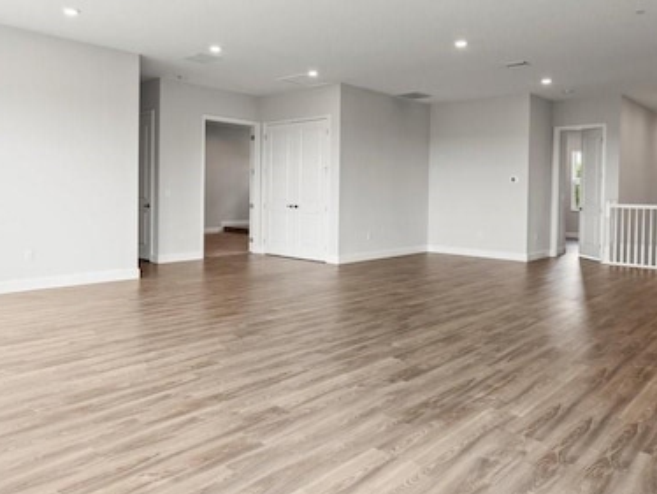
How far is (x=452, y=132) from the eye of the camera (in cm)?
1038

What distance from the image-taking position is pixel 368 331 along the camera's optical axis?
4.71 m

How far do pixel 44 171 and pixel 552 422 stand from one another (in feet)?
18.4

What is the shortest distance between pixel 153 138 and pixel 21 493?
6.75m

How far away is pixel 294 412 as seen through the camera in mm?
2977

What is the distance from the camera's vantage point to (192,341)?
4199 mm

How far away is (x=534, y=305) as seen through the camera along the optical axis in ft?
19.6

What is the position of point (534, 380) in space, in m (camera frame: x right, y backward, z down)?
(1.29, -3.62, 0.83)

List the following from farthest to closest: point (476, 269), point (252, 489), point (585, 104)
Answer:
point (585, 104)
point (476, 269)
point (252, 489)

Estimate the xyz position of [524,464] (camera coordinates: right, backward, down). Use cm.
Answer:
(85, -254, 94)

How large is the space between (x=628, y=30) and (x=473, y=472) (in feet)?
17.2

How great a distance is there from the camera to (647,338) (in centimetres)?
478

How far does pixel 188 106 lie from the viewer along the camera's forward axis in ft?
27.6

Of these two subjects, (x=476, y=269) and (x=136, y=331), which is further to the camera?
(x=476, y=269)

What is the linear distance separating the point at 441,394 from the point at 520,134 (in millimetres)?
7328

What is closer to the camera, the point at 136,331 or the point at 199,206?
the point at 136,331

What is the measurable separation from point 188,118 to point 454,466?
725 centimetres

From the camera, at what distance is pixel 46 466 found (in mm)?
2310

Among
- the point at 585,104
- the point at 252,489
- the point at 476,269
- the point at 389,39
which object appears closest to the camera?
the point at 252,489

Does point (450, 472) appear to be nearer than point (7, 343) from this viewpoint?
Yes

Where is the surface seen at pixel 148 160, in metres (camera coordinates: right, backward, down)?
(-2.91, -8.30, -1.40)

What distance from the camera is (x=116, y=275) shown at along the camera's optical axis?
265 inches

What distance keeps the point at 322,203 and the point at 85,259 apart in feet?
12.8
